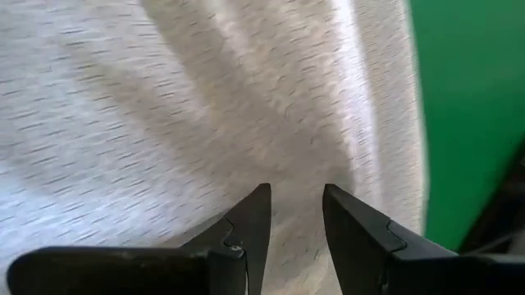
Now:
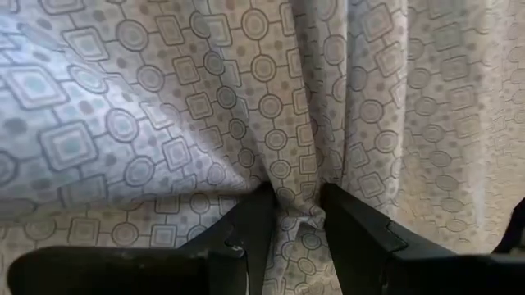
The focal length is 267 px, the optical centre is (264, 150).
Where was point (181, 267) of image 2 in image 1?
on the gripper
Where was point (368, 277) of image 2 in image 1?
on the gripper
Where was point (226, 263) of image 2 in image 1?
on the gripper
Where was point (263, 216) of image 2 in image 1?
on the gripper
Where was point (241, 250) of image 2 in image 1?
on the gripper
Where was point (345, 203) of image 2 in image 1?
on the gripper
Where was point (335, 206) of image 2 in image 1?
on the gripper
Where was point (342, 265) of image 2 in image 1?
on the gripper
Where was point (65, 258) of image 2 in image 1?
on the gripper
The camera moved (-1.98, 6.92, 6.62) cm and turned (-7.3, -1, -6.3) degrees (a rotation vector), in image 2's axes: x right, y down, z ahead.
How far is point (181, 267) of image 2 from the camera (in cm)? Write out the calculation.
In image 1: it moves with the camera, so can't triangulate
Depth by eye: about 3.5 cm
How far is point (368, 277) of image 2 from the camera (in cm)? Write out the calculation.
In image 1: it moves with the camera, so can't triangulate
Depth by eye: about 6.6 cm
